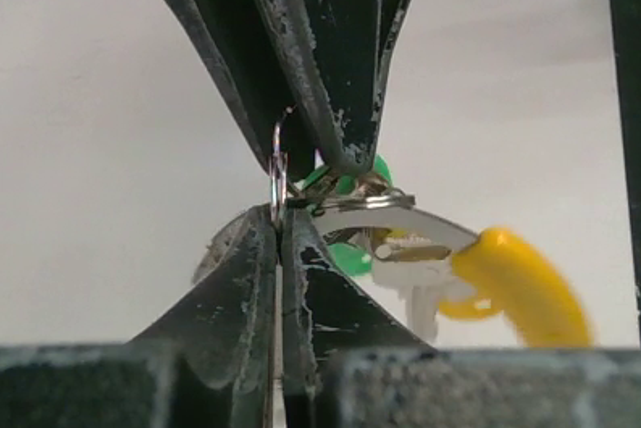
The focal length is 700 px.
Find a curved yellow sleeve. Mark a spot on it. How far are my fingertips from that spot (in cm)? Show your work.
Where the fingertips would meet: pixel (279, 227), depth ≈ 14.9 cm
Curved yellow sleeve: pixel (499, 265), depth ≈ 16.3 cm
Ahead = object depth − fingertip depth = 16.3 − 14.9 = 1.4 cm
Right of the fingertips ≈ 5.1 cm
Down from the fingertips ≈ 1.1 cm
Total distance = √(ahead² + right² + down²) = √(1.4² + 5.1² + 1.1²) = 5.4 cm
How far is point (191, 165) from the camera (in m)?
0.503
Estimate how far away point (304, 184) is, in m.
0.152
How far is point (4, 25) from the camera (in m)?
0.751
